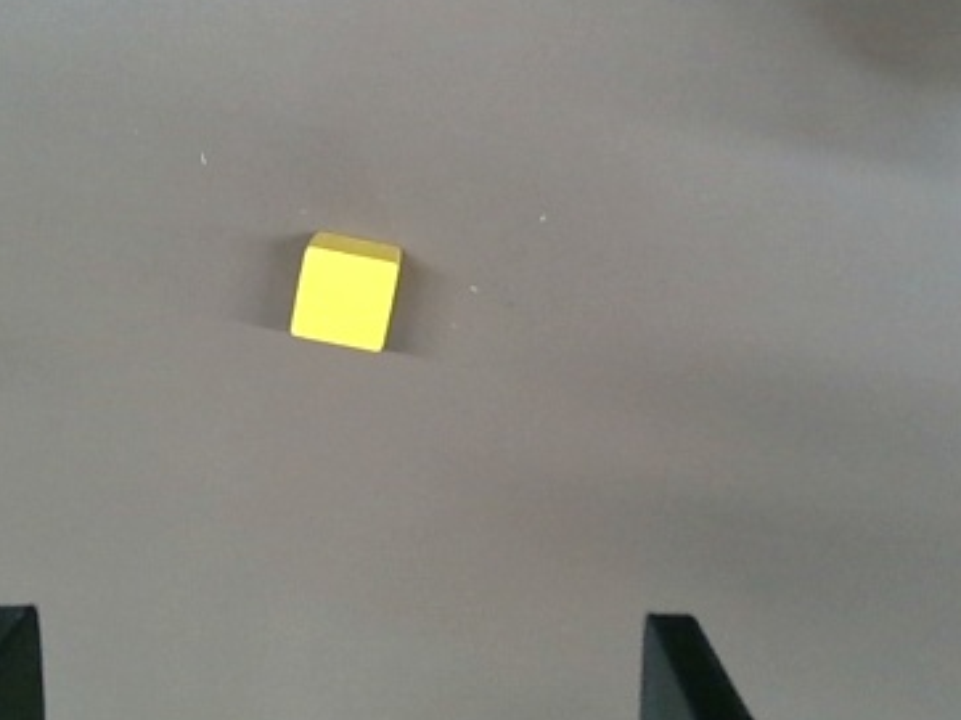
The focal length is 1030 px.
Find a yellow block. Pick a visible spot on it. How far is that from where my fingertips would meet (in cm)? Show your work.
Where the fingertips would meet: pixel (352, 639), depth ≈ 16.4 cm
Yellow block: pixel (348, 289), depth ≈ 53.9 cm
Forward = object depth − fingertip depth = 53.9 − 16.4 = 37.5 cm
Right of the fingertips ≈ -2.7 cm
Down from the fingertips ≈ -4.7 cm
Distance = √(forward² + right² + down²) = √(37.5² + (-2.7)² + (-4.7)²) = 37.9 cm
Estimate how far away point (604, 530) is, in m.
0.617
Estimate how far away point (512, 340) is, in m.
0.593
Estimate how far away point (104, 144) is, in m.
0.574
